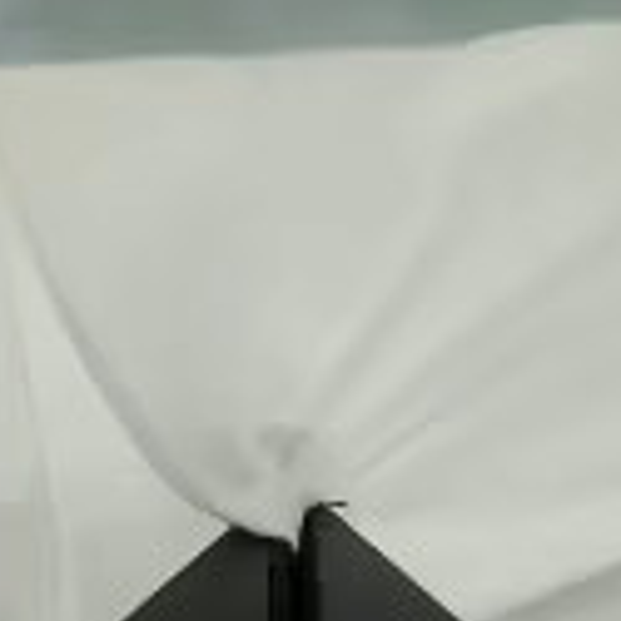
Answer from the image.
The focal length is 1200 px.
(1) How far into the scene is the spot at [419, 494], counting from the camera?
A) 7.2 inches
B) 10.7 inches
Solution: B
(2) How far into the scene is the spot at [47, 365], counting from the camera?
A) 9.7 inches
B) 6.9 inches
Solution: A
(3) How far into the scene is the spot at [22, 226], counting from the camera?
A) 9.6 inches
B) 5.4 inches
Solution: A
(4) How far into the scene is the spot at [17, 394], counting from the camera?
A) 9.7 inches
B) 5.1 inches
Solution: A
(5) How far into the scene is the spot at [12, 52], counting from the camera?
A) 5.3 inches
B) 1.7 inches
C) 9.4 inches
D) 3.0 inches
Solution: C
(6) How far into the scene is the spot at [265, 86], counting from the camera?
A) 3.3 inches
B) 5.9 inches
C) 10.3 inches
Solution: C
